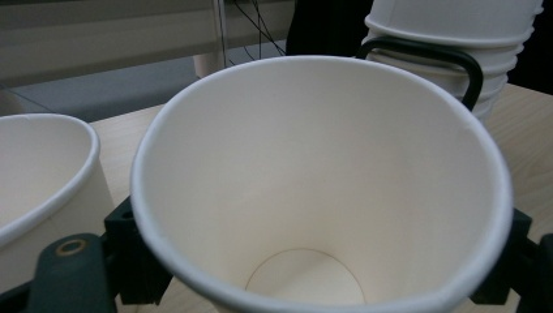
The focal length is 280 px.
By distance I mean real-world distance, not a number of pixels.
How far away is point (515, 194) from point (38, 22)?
170.3 cm

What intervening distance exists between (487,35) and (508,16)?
1.2 cm

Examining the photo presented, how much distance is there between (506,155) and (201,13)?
1553 millimetres

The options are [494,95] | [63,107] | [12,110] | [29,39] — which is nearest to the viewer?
[494,95]

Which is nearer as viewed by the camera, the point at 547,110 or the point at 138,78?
the point at 547,110

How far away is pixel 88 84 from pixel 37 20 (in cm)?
85.1

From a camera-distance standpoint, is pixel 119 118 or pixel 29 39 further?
pixel 29 39

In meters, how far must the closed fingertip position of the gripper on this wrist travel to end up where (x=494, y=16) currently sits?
0.123

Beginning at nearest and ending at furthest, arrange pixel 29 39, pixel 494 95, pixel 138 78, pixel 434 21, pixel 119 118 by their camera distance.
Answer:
pixel 434 21
pixel 494 95
pixel 119 118
pixel 29 39
pixel 138 78

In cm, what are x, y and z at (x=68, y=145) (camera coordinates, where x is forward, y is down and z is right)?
(13.8, -0.6, -10.2)

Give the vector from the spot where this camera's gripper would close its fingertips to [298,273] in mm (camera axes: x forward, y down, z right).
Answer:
(41, 56, 2)

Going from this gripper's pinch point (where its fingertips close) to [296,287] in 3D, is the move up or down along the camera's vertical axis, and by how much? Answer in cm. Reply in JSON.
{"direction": "down", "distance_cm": 6.0}

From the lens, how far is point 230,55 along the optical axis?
190.3cm

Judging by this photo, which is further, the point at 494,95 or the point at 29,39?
the point at 29,39

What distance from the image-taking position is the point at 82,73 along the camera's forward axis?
140.3 cm

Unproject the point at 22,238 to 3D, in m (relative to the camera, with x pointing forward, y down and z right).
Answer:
(0.086, 0.025, -0.078)

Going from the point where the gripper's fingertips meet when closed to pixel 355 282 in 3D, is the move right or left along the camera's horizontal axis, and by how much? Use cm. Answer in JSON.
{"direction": "right", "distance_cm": 3.1}

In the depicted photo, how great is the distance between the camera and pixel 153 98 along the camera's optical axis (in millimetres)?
1818

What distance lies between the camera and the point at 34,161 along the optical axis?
0.474ft

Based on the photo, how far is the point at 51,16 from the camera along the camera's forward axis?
4.049 ft

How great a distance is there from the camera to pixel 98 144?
4.58 inches

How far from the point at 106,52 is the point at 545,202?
166.6cm

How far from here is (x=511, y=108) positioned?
366 mm

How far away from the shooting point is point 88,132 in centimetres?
12.5

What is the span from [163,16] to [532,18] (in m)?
1.557

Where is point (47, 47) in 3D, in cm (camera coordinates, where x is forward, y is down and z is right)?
(128.5, -50.1, -104.8)

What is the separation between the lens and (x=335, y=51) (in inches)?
53.54
